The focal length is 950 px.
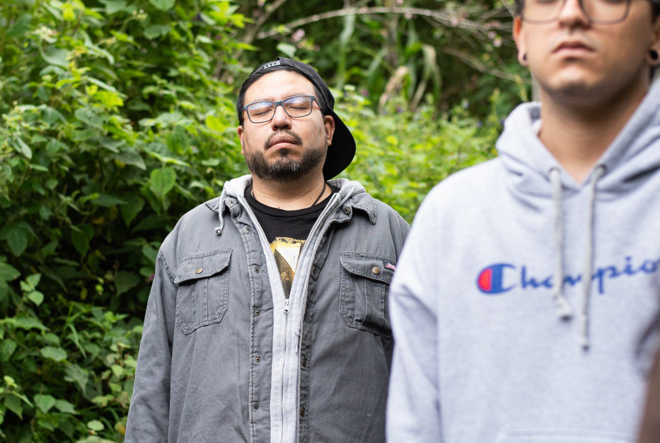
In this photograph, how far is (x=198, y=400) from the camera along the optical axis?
10.0 feet

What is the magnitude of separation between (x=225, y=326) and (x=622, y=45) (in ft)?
5.59

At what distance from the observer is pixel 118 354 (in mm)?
4401

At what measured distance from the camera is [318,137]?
11.2 feet

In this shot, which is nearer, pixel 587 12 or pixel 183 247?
pixel 587 12

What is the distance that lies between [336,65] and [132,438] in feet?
23.2

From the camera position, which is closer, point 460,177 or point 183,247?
point 460,177

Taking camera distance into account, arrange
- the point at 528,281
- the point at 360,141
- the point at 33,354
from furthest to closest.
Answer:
the point at 360,141, the point at 33,354, the point at 528,281

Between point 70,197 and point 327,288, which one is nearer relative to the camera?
point 327,288

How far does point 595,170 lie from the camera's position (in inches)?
71.0

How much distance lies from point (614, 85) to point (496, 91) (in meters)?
7.01

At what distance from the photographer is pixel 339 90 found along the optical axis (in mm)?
6674

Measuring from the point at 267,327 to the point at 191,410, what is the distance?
0.36 m

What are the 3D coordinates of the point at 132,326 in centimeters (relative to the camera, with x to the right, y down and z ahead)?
(-99, 52, 477)

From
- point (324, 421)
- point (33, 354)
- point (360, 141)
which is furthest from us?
point (360, 141)

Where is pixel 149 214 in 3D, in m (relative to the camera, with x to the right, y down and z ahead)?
(-0.95, -0.04, 4.99)

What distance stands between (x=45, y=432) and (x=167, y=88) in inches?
76.7

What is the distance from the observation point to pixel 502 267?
1811 mm

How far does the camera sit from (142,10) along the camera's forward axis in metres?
5.16

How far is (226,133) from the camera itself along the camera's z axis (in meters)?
4.99

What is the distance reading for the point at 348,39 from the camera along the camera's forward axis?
9059 mm

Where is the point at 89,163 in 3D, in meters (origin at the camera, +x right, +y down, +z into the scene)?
(-1.20, -0.29, 4.76)

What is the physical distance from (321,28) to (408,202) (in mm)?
4733
